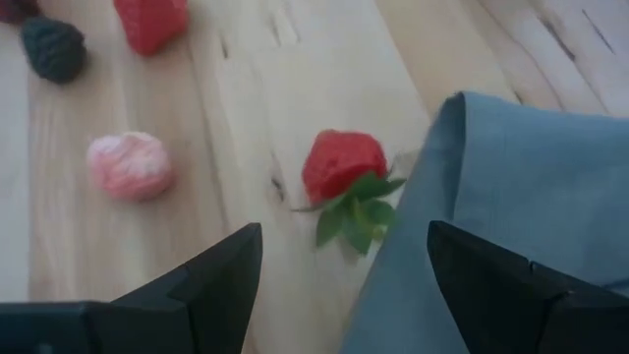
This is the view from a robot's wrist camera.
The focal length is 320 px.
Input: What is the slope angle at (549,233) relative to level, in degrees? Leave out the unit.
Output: 37
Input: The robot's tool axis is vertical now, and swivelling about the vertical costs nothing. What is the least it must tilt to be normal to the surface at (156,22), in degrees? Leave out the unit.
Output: 61
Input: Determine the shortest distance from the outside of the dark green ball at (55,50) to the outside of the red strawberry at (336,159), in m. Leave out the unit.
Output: 0.117
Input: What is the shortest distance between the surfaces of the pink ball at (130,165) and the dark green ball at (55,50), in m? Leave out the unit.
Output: 0.052
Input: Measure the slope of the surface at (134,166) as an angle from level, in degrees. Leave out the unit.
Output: 18
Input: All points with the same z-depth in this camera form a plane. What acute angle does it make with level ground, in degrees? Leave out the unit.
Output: 19
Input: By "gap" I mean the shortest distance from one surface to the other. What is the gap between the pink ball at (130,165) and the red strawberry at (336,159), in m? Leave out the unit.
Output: 0.051
